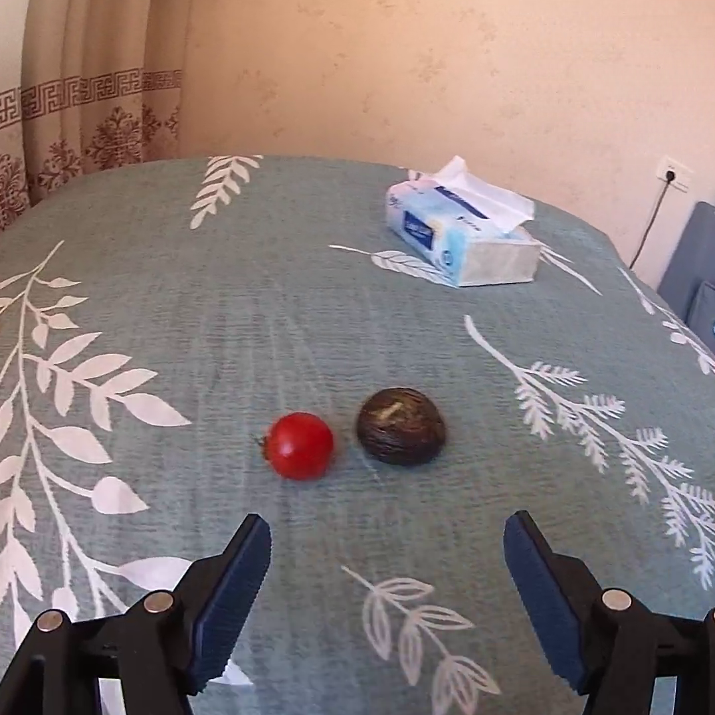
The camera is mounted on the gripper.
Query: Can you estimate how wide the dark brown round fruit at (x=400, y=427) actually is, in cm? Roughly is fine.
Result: 4
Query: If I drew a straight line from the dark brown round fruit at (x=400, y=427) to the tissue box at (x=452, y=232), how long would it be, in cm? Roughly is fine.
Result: 19
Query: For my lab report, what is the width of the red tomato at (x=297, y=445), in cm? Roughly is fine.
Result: 3
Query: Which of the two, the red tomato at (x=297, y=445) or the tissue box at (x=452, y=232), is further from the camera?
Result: tissue box
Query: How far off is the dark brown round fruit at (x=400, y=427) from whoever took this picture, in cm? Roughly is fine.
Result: 18
